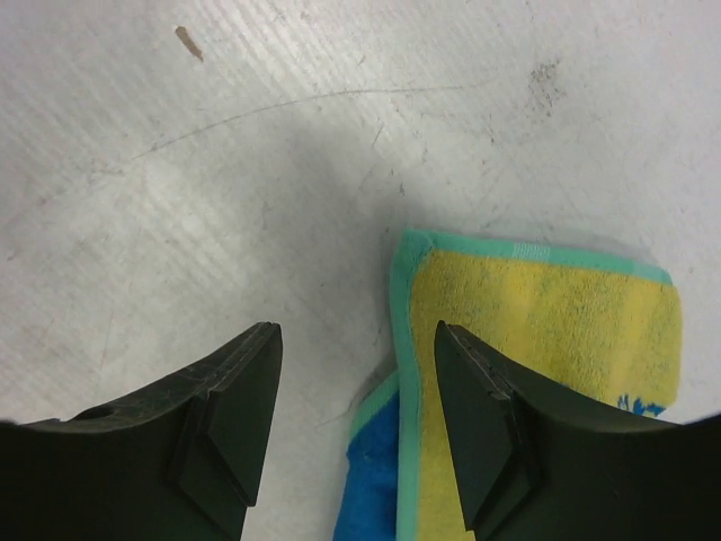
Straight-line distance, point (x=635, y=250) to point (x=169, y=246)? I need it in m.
Roughly 0.192m.
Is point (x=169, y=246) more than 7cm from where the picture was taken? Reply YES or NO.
YES.
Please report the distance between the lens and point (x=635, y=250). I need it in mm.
Roughly 188mm.
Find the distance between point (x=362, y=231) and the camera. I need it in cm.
Roughly 17.4cm.
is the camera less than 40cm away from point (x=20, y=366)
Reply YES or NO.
YES.
